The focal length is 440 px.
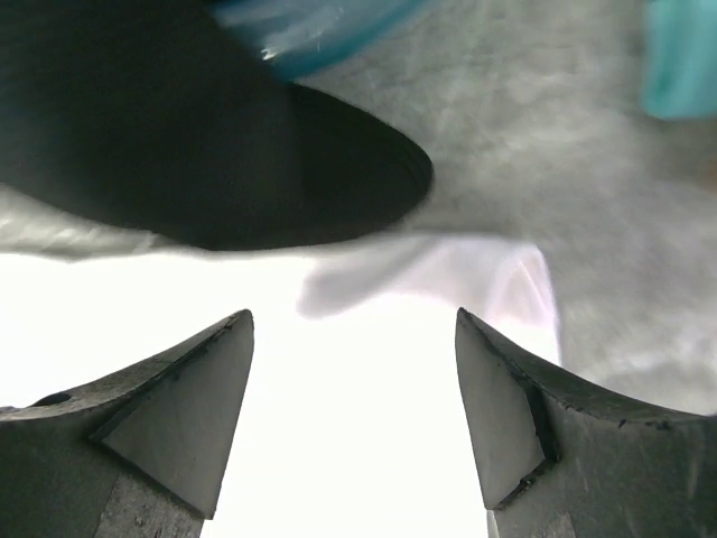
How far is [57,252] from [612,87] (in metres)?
0.23

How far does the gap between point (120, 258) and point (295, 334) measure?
82mm

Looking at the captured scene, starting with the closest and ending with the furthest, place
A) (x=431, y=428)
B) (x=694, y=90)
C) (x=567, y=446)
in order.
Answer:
(x=567, y=446)
(x=694, y=90)
(x=431, y=428)

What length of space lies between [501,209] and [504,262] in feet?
0.07

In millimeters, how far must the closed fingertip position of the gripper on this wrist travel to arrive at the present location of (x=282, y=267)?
48

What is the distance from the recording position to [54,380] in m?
0.21

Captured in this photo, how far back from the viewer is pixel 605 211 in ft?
0.54

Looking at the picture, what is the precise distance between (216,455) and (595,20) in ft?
0.57

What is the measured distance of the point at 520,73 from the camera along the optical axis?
0.15 m

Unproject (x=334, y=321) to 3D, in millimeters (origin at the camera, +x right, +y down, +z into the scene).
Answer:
(-14, 23, 189)

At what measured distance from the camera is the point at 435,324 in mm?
185

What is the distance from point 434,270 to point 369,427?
83 millimetres

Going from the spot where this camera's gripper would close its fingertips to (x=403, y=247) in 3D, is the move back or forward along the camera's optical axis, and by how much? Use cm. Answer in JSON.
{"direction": "forward", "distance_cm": 2.6}

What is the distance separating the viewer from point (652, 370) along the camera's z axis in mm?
183

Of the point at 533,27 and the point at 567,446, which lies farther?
the point at 533,27

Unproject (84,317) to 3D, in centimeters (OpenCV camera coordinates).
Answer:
(-13.0, 2.3, 20.0)

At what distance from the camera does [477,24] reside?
0.15 m

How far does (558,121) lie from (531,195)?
2.7 cm

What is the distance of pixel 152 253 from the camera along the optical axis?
186mm

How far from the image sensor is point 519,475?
0.275ft

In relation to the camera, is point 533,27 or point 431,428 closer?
point 533,27

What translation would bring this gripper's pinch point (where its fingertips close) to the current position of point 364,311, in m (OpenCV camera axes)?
(0.004, 0.000, 0.037)

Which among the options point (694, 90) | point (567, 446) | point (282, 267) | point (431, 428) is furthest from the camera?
point (431, 428)

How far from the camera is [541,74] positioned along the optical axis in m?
0.15

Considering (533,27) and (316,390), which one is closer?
(533,27)

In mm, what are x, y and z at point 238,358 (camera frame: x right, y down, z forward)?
(-39, 27, 132)

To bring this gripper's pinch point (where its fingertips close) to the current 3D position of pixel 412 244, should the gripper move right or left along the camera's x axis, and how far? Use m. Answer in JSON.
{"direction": "right", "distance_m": 0.023}
